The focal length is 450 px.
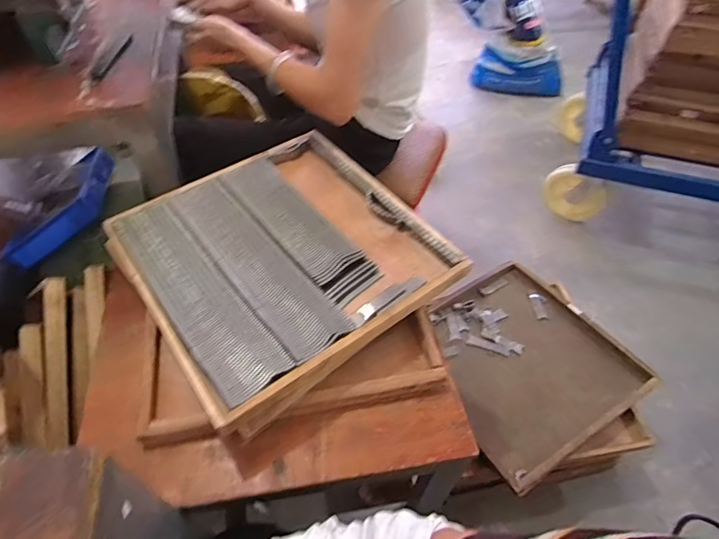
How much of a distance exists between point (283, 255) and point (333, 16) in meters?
0.38

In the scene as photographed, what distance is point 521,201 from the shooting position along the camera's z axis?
1.57m

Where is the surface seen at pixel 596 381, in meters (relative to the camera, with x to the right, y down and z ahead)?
(0.481, 0.228, 0.963)

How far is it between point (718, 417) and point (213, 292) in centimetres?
120.9

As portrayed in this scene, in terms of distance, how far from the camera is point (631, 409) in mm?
956

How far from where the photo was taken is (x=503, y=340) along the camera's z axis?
1.03m

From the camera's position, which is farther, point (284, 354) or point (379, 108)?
point (379, 108)

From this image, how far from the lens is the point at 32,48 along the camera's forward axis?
2.304 feet

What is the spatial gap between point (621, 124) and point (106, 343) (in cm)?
142.8

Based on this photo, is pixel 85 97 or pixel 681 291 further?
pixel 681 291

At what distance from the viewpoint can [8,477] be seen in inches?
12.74

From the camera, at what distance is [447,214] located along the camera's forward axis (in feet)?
4.72

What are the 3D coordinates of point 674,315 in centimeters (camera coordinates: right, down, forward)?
(84.0, 12.4, 128.1)

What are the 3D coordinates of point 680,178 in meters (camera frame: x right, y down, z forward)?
(0.840, -0.238, 1.256)

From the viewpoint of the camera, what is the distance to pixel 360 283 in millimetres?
630

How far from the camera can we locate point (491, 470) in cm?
84.5

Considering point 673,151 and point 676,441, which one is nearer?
point 676,441

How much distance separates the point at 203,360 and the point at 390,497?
63.0 cm

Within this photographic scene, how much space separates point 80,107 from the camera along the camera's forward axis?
0.65 m

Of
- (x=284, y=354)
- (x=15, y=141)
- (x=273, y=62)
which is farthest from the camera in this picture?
(x=273, y=62)

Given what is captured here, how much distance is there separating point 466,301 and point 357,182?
489 millimetres

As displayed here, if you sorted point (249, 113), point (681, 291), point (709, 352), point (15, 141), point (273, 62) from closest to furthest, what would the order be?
point (15, 141) < point (273, 62) < point (249, 113) < point (709, 352) < point (681, 291)

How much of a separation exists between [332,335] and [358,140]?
0.46 meters
